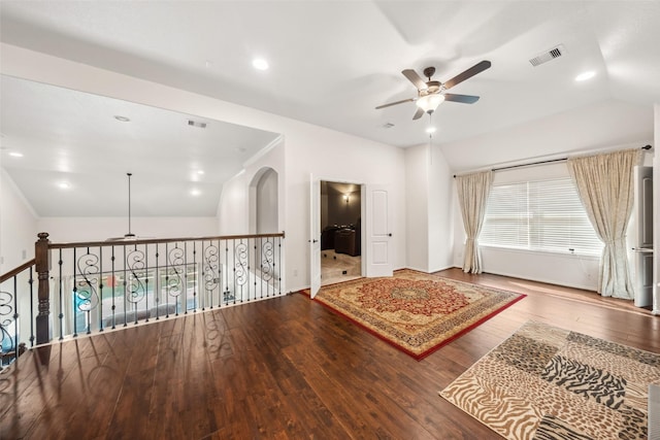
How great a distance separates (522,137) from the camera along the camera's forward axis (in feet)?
15.2

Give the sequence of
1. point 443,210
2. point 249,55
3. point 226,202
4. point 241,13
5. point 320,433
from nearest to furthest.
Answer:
point 320,433 → point 241,13 → point 249,55 → point 443,210 → point 226,202

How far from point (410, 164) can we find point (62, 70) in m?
6.26

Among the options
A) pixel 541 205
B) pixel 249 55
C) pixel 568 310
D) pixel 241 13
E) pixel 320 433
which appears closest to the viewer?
pixel 320 433

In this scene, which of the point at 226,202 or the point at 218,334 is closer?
the point at 218,334

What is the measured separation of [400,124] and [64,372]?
221 inches

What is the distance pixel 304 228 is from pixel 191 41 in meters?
3.07

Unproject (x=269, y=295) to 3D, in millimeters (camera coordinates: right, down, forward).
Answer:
(-1120, 1397, 4281)

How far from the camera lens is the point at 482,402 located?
1.77m

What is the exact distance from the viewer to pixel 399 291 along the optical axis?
430 cm

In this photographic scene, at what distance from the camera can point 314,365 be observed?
7.28ft

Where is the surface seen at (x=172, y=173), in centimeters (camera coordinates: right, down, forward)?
(-443, -131, 650)

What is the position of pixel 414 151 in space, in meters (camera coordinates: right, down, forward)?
(2.19, -1.78, 6.02)

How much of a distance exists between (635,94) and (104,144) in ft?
28.0

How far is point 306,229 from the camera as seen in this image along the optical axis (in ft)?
14.9

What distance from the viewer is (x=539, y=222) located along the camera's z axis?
4.93 meters

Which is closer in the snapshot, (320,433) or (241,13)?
(320,433)

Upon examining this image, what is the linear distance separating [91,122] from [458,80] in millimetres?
5159

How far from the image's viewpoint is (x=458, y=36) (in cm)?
233

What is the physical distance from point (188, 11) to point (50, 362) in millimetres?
3553

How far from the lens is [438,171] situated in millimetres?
5934

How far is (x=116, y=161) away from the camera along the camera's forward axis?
536cm

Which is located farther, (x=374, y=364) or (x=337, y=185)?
(x=337, y=185)
